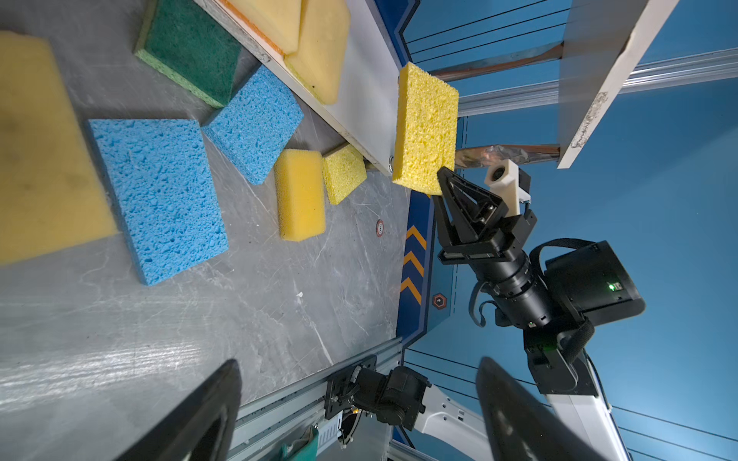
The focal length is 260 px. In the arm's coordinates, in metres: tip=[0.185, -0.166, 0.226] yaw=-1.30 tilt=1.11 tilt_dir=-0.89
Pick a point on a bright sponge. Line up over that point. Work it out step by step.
Bright sponge: at (155, 159)
Where the gripper would land: (102, 283)
Gap right in the image ≈ 0.034 m
Gap up in the image ≈ 0.089 m
Image right, in the arm's axes = (cos(yaw), sin(yaw)) = (cos(-1.30), sin(-1.30)) = (0.267, -0.964)
Image up, in the arm's axes = (-sin(yaw), cos(yaw)) = (0.964, 0.267)
Move = gap right · image right + gap up · image up = 0.034 · (0.267, -0.964) + 0.089 · (0.964, 0.267) = (0.095, -0.009) m
Target = tip + move = (0.185, -0.166) + (0.095, -0.009) = (0.280, -0.175) m
Length of the move = √(0.095² + (-0.009)²) = 0.095 m
Lined up already (within 0.02 m)? 0.095 ≥ 0.02, so no
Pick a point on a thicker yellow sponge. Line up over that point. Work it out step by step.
Thicker yellow sponge: at (344, 170)
Where the gripper would land: (102, 283)
Gap right in the image ≈ 0.315 m
Gap up in the image ≈ 0.106 m
Image right, in the arm's axes = (cos(yaw), sin(yaw)) = (cos(-1.30), sin(-1.30)) = (0.267, -0.964)
Image up, in the arm's axes = (-sin(yaw), cos(yaw)) = (0.964, 0.267)
Move = gap right · image right + gap up · image up = 0.315 · (0.267, -0.964) + 0.106 · (0.964, 0.267) = (0.186, -0.275) m
Target = tip + move = (0.185, -0.166) + (0.186, -0.275) = (0.371, -0.441) m
Length of the move = √(0.186² + (-0.275)²) = 0.332 m
Lined up already (within 0.02 m)? 0.332 ≥ 0.02, so no
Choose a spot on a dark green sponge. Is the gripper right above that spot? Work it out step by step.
Dark green sponge: at (185, 45)
Where the gripper would land: (102, 283)
Gap right in the image ≈ 0.059 m
Gap up in the image ≈ 0.181 m
Image right, in the arm's axes = (cos(yaw), sin(yaw)) = (cos(-1.30), sin(-1.30)) = (0.267, -0.964)
Image up, in the arm's axes = (-sin(yaw), cos(yaw)) = (0.964, 0.267)
Move = gap right · image right + gap up · image up = 0.059 · (0.267, -0.964) + 0.181 · (0.964, 0.267) = (0.190, -0.009) m
Target = tip + move = (0.185, -0.166) + (0.190, -0.009) = (0.375, -0.175) m
Length of the move = √(0.190² + (-0.009)²) = 0.190 m
Lined up (within 0.02 m)? 0.190 ≥ 0.02, so no
